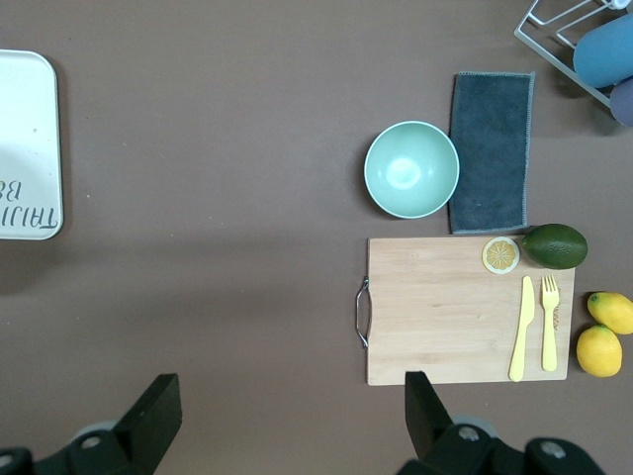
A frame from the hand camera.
Operator: Would you mind estimating how wide the lemon slice seen at [499, 254] is in metres?
Robot: About 0.056 m
